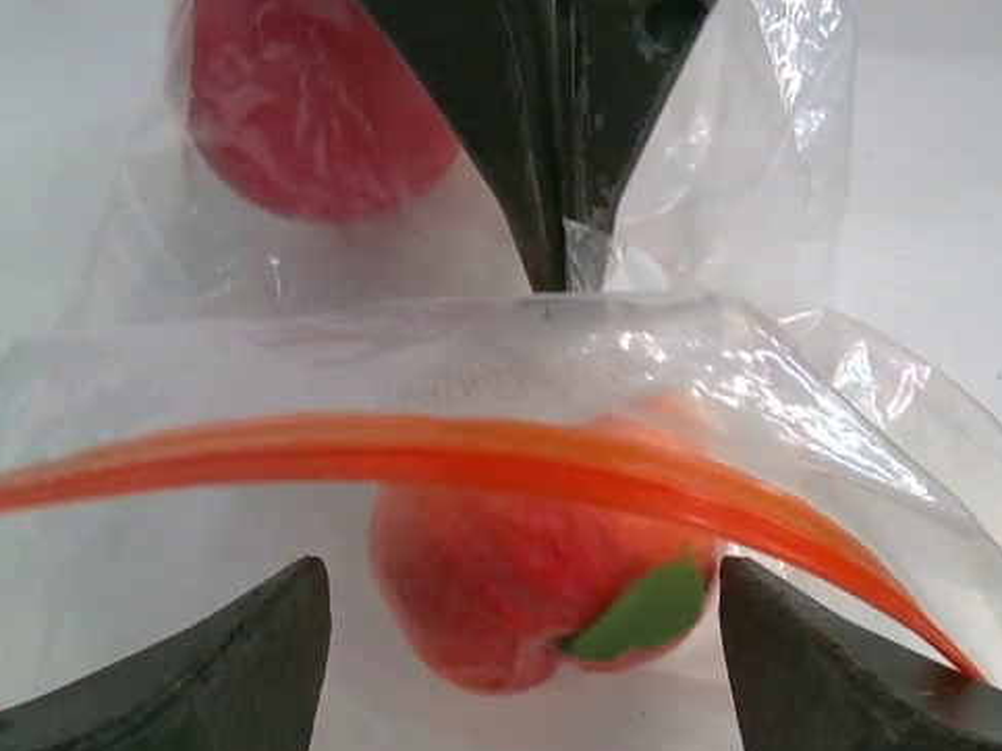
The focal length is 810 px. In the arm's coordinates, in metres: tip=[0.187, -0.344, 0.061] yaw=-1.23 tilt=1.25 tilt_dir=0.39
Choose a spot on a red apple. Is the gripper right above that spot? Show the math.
Red apple: at (310, 115)
Going straight down, the gripper lands at: (523, 581)
Error right in the image ≈ -0.052 m
Error up in the image ≈ 0.116 m
Image right, in the arm's axes = (cos(yaw), sin(yaw)) = (cos(-1.23), sin(-1.23)) = (0.334, -0.942)
Image up, in the arm's axes = (-sin(yaw), cos(yaw)) = (0.942, 0.334)
Move = error right × image right + error up × image up = -0.052 × (0.334, -0.942) + 0.116 × (0.942, 0.334) = (0.092, 0.088) m
Target = tip + move = (0.187, -0.344) + (0.092, 0.088) = (0.279, -0.256) m
Distance to move = √(0.092² + 0.088²) = 0.127 m
Lined up (within 0.02 m)? 0.127 ≥ 0.02, so no
